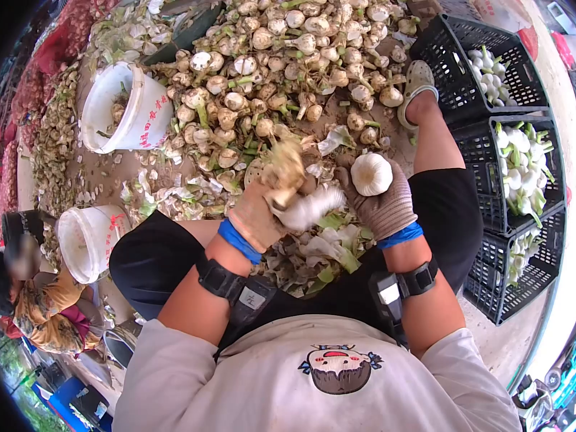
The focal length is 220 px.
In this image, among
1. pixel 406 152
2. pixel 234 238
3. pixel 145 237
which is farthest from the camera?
pixel 406 152

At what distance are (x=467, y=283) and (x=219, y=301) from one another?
803mm

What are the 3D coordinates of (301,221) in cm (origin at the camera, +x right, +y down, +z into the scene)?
(1.5, 0.6, 24.9)

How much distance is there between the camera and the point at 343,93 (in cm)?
54.2

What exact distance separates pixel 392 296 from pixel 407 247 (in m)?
0.066

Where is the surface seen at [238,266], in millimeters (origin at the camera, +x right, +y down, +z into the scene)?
(-61, 61, 263)

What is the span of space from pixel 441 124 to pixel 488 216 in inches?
11.10

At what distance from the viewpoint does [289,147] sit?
0.239 m

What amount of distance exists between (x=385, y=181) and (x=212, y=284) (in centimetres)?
25.0

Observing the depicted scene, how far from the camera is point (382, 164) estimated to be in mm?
256

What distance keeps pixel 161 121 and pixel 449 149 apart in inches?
28.36

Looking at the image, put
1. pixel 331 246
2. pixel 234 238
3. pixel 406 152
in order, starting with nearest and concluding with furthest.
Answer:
1. pixel 234 238
2. pixel 331 246
3. pixel 406 152

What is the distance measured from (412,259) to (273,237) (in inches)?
7.13

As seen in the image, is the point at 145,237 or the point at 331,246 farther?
the point at 331,246

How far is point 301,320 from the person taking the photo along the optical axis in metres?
0.318

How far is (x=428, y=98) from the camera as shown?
446mm

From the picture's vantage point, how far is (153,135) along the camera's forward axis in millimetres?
526

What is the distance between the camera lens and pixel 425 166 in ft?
1.217

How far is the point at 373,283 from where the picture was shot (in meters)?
0.251

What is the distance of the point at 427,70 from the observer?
1.467 feet

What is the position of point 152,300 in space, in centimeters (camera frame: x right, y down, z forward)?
(-21.5, 12.9, 28.4)

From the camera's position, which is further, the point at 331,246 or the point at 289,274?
the point at 289,274
